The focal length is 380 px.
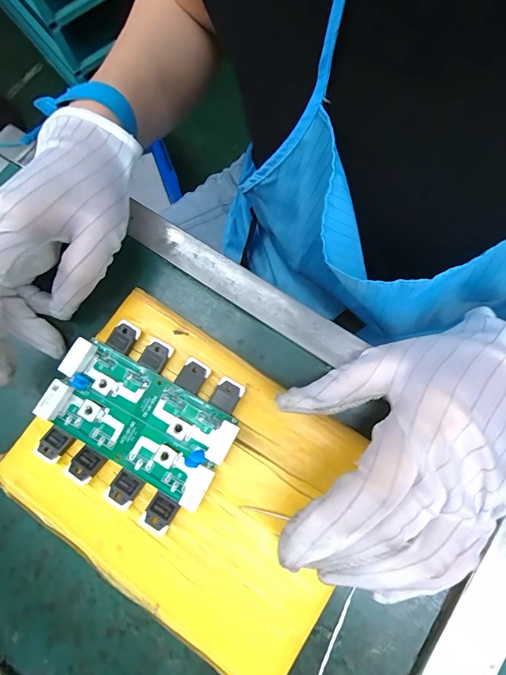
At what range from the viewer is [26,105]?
1.287 metres

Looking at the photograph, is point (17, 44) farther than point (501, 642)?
Yes

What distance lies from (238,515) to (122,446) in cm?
7.6

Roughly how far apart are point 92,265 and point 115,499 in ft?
0.435

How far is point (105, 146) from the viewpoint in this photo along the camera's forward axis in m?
0.241

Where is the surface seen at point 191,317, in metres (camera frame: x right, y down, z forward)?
(-0.042, -0.014, 0.256)

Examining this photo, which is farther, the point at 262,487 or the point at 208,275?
the point at 208,275

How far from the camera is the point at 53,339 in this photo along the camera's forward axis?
24.1 centimetres

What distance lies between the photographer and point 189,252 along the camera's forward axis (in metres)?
0.263

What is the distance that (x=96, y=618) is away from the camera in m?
0.216

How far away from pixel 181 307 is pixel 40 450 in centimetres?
12.0

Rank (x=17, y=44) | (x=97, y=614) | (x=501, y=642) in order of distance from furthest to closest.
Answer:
(x=17, y=44)
(x=97, y=614)
(x=501, y=642)

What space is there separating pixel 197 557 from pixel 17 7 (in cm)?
146.9

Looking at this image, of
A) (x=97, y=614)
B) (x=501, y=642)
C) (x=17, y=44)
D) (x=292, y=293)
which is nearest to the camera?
(x=501, y=642)

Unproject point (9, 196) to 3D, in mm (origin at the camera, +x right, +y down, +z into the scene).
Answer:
(-130, -75, 202)

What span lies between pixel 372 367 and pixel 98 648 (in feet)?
0.714

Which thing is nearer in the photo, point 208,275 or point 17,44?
point 208,275

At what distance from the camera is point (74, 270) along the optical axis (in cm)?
21.8

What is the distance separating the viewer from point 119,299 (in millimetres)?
267

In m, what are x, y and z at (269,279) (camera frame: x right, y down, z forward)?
(0.018, -0.066, 0.433)

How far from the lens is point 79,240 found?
0.217 m

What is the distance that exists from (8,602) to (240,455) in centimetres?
16.1

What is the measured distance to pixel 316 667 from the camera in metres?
0.200
